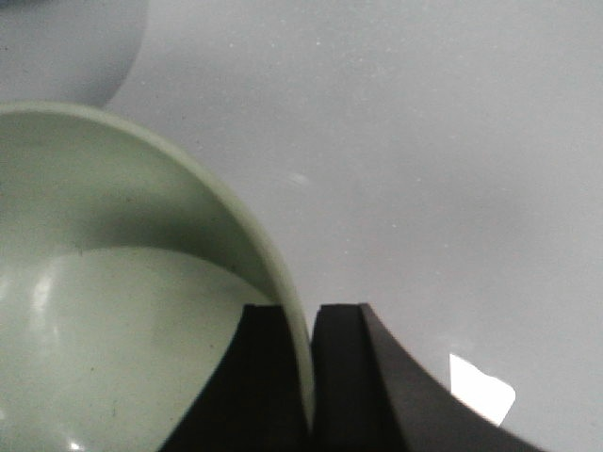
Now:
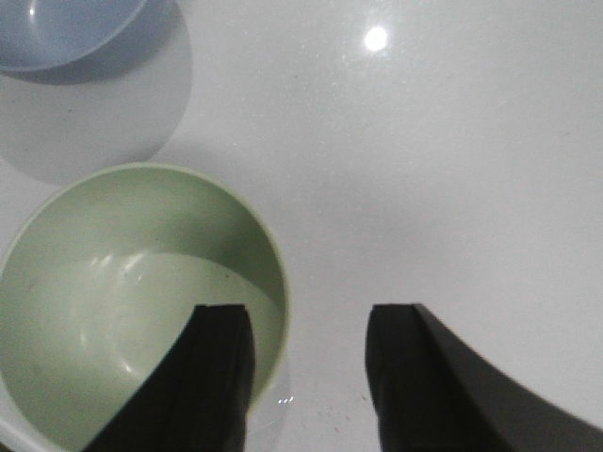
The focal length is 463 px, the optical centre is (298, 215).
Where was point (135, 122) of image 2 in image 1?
[90, 61]
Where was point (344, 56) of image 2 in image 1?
out of view
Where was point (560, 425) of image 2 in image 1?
on the gripper
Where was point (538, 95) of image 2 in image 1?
out of view
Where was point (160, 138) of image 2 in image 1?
[124, 78]
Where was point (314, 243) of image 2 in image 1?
[335, 194]
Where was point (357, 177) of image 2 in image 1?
[385, 97]
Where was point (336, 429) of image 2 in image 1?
hidden
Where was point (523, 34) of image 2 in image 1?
out of view
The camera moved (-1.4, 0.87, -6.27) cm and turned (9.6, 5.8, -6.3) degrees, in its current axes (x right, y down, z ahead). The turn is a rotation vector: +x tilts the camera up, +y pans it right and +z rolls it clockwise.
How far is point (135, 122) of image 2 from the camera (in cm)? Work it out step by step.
In image 1: (90, 61)
Lens distortion: small
Without the rotation = (90, 61) rotated by (-9.6, -5.8, 6.3) degrees = (56, 114)
Parallax in x = 56 - 135 = -79 px
Pixels from centre = 56 - 298 = -242 px
Depth = (focal length * move right - pixels from centre * move ahead) / parallax = (463 * (-1.4) - (-242) * (-6.27)) / (-79) = (-648.2 - 1517.34) / (-79) = -2165.54 / (-79) = 27.4 cm
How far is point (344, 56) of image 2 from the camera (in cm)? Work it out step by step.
In image 1: out of view, so can't triangulate
Depth ~ 27.0 cm
